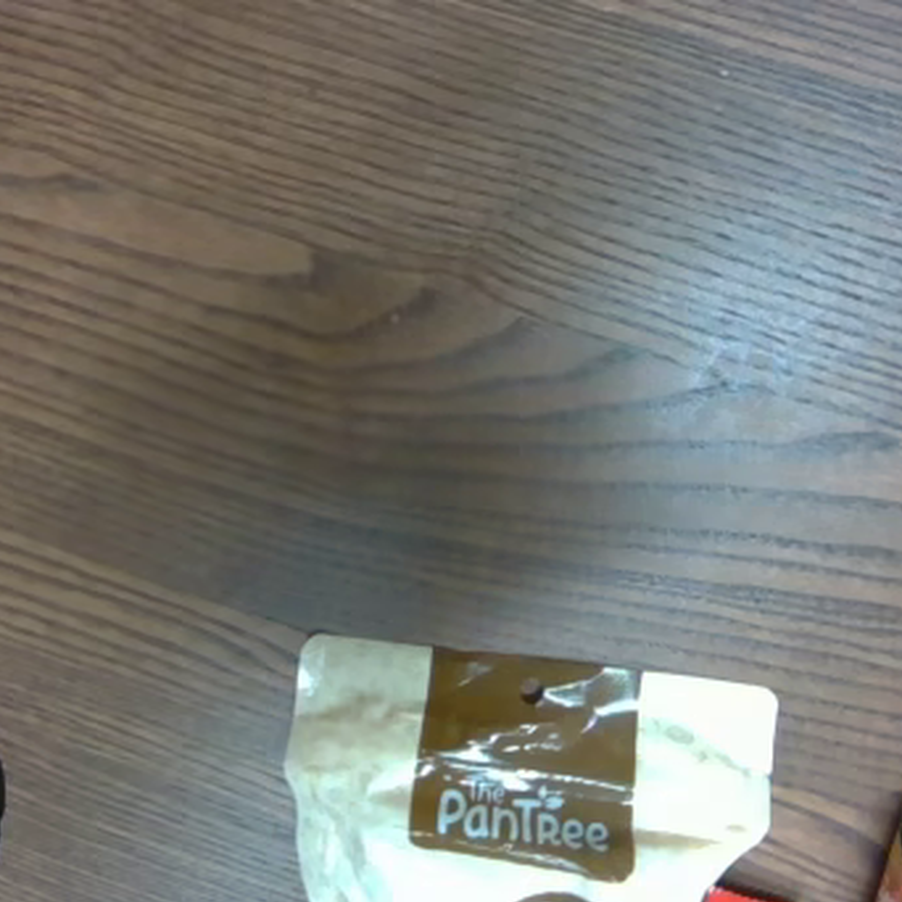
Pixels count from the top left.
After a 0.091 m push forward along its pointing axis, is the end effector still shy of the Pantree pouch @ (531, 792)?
Options: No | Yes
Yes
The gripper should point straight at the Pantree pouch @ (531, 792). How far must it move in each in-plane direction?
Options: right by 0.03 m and up by 0.14 m | right by 0.03 m and down by 0.14 m | left by 0.03 m and up by 0.14 m | left by 0.03 m and down by 0.14 m
right by 0.03 m and down by 0.14 m
